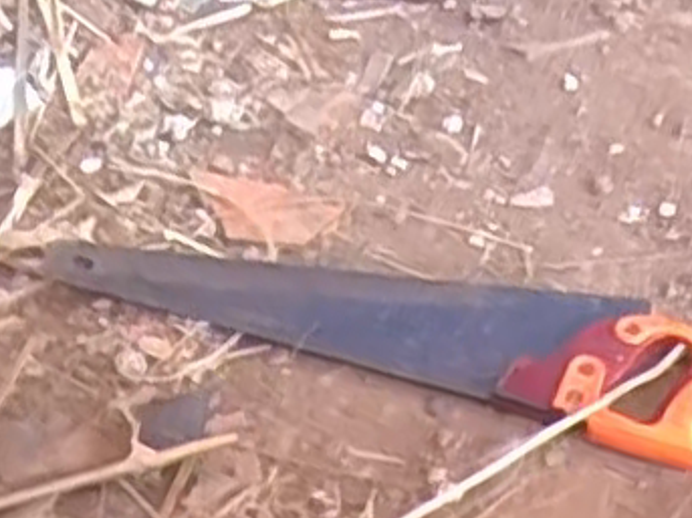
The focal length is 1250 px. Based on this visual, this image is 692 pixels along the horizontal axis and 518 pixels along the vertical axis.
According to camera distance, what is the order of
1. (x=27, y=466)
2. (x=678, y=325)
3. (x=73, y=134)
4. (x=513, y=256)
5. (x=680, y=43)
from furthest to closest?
(x=680, y=43)
(x=73, y=134)
(x=513, y=256)
(x=678, y=325)
(x=27, y=466)

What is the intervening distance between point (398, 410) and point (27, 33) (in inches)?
24.43

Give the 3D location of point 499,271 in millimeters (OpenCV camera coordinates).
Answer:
(124, 10, 1005)

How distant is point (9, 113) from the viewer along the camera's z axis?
1.151 m

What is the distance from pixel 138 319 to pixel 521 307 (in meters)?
0.291

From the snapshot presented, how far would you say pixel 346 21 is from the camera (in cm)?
133.7

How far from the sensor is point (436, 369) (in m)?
0.903

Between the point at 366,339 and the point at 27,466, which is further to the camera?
the point at 366,339

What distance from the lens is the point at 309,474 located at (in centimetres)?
85.7

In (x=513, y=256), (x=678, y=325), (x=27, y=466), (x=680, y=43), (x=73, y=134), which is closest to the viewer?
(x=27, y=466)

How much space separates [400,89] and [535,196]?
0.658 ft

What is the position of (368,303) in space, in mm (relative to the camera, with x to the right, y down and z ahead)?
(17, 33, 930)

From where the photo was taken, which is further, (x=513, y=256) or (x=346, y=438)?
(x=513, y=256)

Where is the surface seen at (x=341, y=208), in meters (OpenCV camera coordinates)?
(-0.003, -0.042, 1.058)

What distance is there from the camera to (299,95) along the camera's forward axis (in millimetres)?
1188

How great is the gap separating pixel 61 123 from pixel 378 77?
30.3 cm

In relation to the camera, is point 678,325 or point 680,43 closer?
point 678,325

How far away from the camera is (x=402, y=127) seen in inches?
46.09

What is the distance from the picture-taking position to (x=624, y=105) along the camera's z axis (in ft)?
3.850

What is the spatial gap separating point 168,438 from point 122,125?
1.329ft

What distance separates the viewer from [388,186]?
1093mm

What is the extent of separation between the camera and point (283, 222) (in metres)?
1.034

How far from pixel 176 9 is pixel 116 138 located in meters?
0.268
